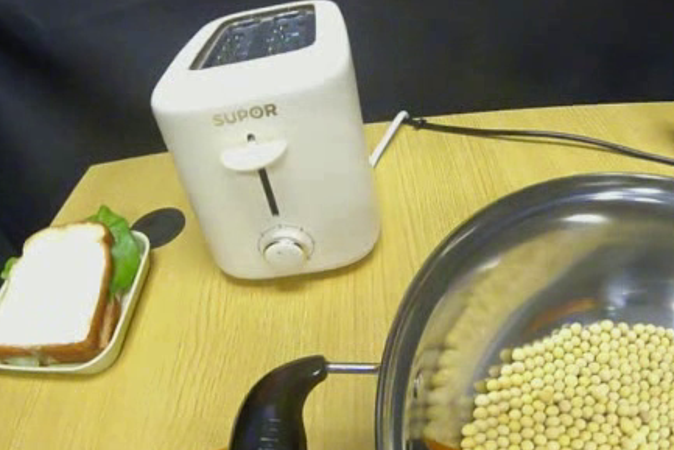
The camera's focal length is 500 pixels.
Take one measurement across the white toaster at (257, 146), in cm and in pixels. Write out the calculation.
True size ≈ 11.2 cm
Opposite edges: (172, 164), (363, 125)
Size in pixels = √((363 − 172)² + (164 − 125)²) = 195 px
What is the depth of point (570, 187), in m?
0.21
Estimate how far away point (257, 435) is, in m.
0.13
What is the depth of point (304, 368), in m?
0.16
